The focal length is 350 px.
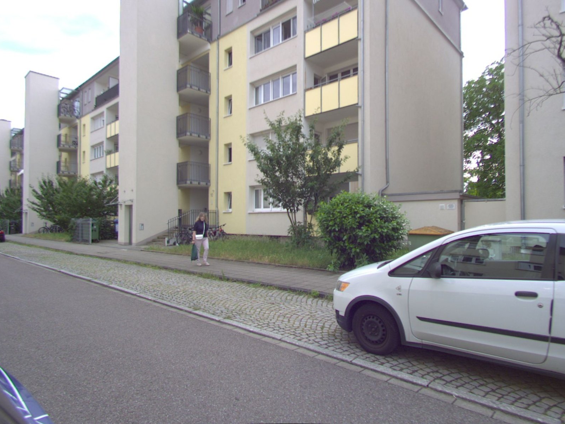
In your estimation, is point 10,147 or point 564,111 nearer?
point 564,111

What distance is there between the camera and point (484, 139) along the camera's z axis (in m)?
31.7

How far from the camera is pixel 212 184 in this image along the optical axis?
21.5m

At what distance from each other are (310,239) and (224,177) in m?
9.19

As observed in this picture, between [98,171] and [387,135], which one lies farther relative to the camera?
[98,171]

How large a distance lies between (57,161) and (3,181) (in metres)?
24.1

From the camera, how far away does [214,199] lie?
70.1 ft

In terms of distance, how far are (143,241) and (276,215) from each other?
7868 millimetres

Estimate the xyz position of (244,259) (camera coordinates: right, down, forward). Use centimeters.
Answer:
(-124, 153, 1175)

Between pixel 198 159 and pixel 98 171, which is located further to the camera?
pixel 98 171

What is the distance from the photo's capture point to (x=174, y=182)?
2131 centimetres

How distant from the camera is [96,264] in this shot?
12.8 metres

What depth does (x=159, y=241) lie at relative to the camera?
769 inches

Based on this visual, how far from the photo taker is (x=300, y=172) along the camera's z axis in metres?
11.8

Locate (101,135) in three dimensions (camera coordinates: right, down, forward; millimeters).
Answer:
(-17268, -7094, 34033)

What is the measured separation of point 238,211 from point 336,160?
867 centimetres

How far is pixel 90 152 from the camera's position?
3600 centimetres

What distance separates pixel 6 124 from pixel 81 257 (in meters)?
53.0

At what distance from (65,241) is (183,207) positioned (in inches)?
340

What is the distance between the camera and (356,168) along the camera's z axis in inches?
573

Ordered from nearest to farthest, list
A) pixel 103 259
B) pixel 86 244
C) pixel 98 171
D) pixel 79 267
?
1. pixel 79 267
2. pixel 103 259
3. pixel 86 244
4. pixel 98 171

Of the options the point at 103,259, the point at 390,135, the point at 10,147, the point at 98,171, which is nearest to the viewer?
the point at 103,259

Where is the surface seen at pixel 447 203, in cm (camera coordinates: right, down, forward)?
(612, -31, 1286)
